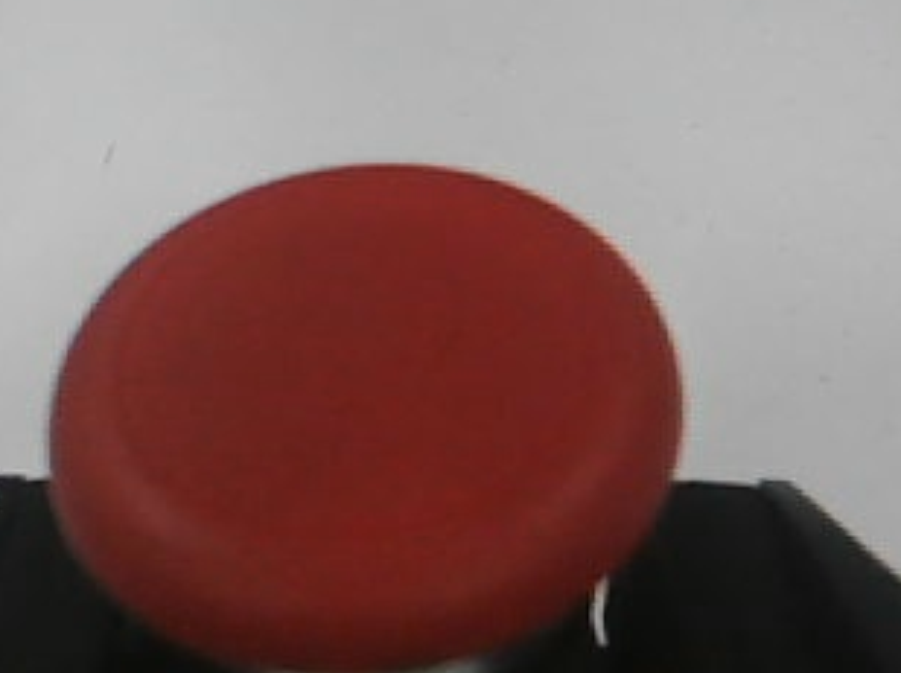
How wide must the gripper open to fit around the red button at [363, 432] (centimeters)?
I'd put it at 3.8 cm.
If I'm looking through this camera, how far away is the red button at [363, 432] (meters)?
Somewhere near 0.085 m.
